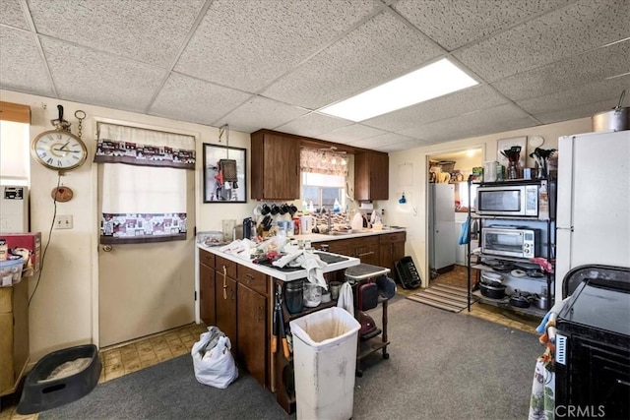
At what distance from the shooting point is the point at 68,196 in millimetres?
2266

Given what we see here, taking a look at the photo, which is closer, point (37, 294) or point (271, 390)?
point (271, 390)

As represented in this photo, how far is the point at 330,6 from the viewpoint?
3.91ft

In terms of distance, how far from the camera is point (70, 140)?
225cm

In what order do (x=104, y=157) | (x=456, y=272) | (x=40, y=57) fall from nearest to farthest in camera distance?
(x=40, y=57) → (x=104, y=157) → (x=456, y=272)

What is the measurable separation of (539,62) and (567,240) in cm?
134

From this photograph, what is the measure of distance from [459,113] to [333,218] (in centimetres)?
226

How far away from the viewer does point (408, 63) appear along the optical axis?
1688 mm

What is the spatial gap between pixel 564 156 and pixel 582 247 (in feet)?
2.29

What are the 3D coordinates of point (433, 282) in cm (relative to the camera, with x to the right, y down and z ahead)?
(200, 123, 445)

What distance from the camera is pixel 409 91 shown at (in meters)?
2.16

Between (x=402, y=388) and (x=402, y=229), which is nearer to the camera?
(x=402, y=388)

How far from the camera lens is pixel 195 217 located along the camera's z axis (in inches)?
116

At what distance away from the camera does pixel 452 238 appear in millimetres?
5164

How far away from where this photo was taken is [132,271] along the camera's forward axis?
8.54 feet

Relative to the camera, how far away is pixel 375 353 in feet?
7.76

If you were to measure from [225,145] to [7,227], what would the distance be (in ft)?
6.32

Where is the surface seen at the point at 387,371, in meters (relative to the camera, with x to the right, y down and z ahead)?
(0.58, 1.28, 2.10)

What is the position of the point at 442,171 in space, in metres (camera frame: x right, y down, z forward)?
(2.68, -0.81, 5.55)

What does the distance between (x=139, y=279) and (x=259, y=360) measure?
5.25ft

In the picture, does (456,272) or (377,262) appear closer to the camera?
(377,262)

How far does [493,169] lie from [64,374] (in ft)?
14.9

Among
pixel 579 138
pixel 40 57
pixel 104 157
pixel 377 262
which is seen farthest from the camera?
pixel 377 262
